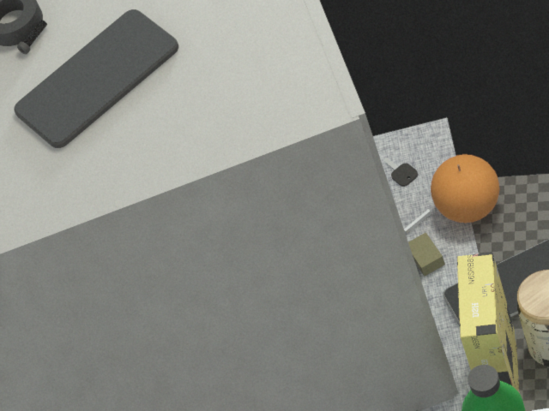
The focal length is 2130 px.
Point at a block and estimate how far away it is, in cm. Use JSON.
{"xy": [425, 254], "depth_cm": 241.1}
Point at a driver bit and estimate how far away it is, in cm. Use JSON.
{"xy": [417, 221], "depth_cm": 245.5}
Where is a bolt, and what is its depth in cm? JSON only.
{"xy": [32, 38], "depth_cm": 205.3}
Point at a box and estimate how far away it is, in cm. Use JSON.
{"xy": [485, 318], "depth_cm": 216.5}
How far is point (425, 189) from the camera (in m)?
2.486
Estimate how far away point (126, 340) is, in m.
2.074
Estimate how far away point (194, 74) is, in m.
1.989
